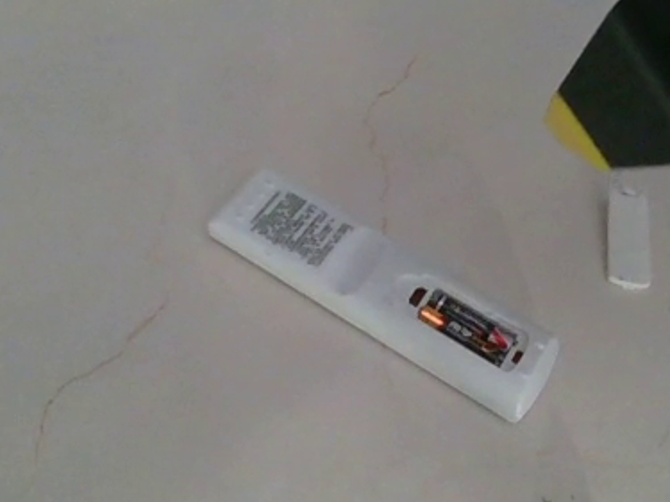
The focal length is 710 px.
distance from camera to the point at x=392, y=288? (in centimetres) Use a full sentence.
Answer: The distance between the lens and the point at x=392, y=288 is 34.3 centimetres.
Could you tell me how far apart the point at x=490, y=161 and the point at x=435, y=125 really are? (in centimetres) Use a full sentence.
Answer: A straight line from the point at x=490, y=161 to the point at x=435, y=125 would be 4.0 centimetres long.
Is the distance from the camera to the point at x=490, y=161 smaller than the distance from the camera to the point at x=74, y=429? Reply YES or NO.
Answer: NO
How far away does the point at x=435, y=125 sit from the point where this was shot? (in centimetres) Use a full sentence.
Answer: The distance from the camera to the point at x=435, y=125 is 42.8 centimetres.
